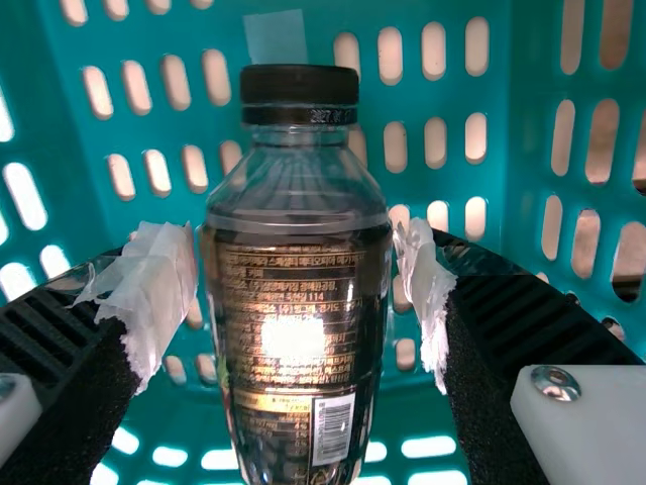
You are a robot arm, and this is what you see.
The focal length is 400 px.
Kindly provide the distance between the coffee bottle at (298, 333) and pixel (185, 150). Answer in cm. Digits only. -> 10.5
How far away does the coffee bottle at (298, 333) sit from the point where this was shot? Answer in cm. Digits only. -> 12.7
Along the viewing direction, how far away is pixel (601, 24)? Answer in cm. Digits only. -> 11.9
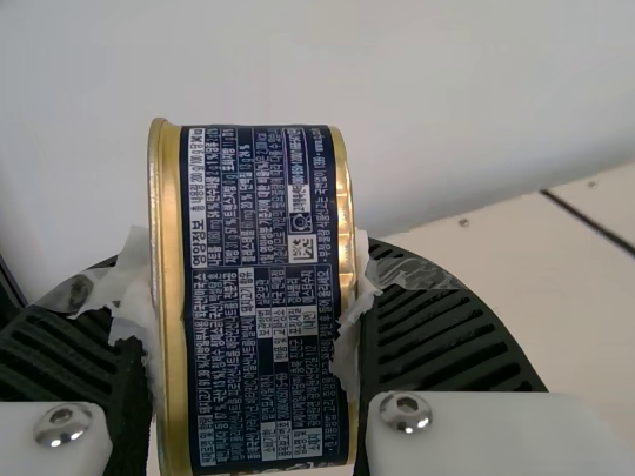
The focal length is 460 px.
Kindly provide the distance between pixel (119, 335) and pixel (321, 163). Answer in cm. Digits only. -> 5.7
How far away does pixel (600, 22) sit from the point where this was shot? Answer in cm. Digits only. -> 58.8
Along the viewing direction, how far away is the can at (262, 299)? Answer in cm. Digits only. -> 10.1
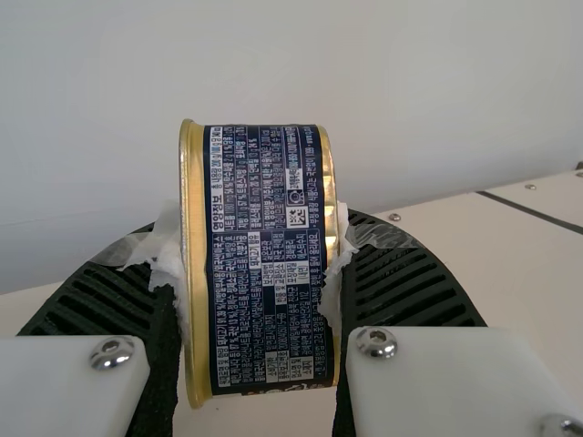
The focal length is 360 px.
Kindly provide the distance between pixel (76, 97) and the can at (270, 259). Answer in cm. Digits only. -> 25.6
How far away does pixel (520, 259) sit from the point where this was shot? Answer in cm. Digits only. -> 33.8
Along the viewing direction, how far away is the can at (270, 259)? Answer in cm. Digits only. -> 9.9
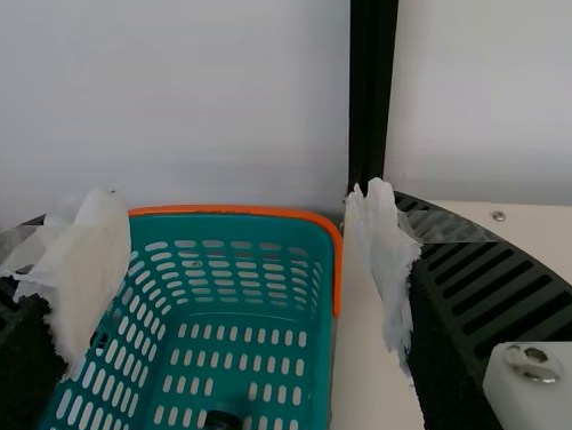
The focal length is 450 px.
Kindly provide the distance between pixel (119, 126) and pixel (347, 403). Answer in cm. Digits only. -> 43.3
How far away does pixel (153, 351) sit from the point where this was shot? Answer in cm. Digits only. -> 56.3
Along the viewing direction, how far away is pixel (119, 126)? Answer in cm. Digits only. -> 57.7
